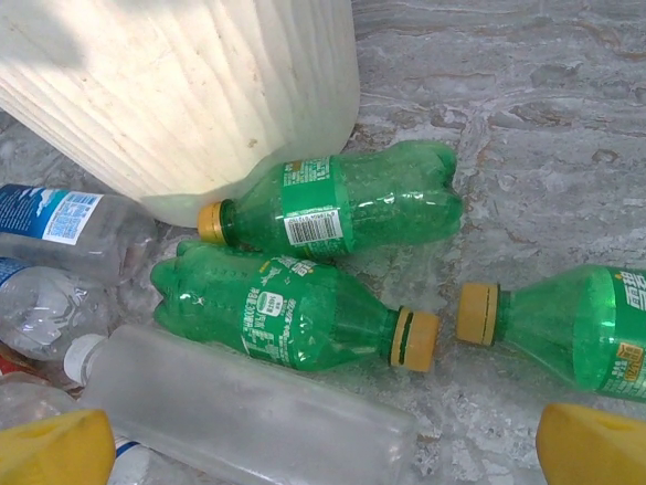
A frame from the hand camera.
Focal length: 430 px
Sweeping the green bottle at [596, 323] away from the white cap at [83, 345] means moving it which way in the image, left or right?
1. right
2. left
1.

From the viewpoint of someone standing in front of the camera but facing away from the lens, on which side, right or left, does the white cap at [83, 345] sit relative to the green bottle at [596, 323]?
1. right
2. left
2.

